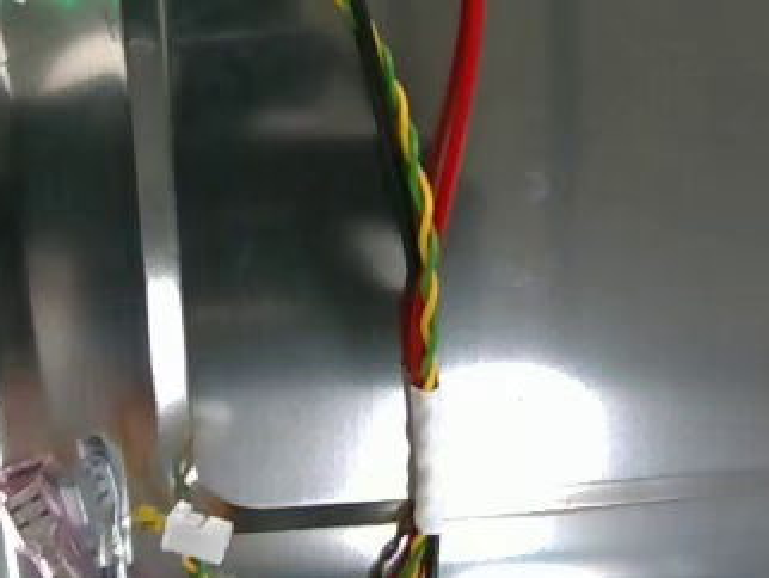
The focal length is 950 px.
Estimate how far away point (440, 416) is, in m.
0.141
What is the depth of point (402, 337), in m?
0.138
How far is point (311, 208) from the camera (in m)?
0.132
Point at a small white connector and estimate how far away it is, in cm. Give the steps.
Position in the image: (185, 531)
Edge pixels: (165, 522), (229, 544)
Apparent size = √((229 − 165)² + (544 − 522)²) = 68 px
Real size ≈ 1.0 cm
Depth = focal length × real size ÷ apparent size = 950 × 1.0 ÷ 68 = 14.0 cm
